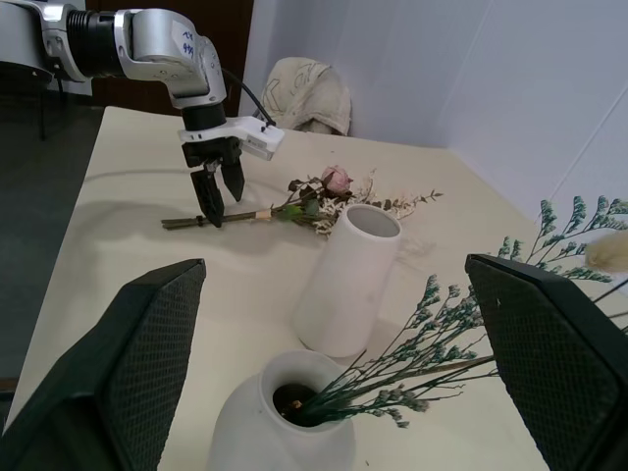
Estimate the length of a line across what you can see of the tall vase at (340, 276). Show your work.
Physical span ≈ 6.4 cm
Endpoints: (316, 267), (382, 293)
Span in pixels = √((382 - 316)² + (293 - 267)²) = 71 px
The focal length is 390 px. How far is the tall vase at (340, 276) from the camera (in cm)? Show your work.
Depth = focal length · physical span / span in pixels = 390 · 6.4 / 71 = 35.2 cm
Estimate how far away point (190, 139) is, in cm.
42.0
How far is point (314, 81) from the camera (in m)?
1.272
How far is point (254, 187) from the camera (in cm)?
58.9
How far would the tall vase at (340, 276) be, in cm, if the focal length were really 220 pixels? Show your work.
Depth = focal length · physical span / span in pixels = 220 · 6.4 / 71 = 19.8 cm
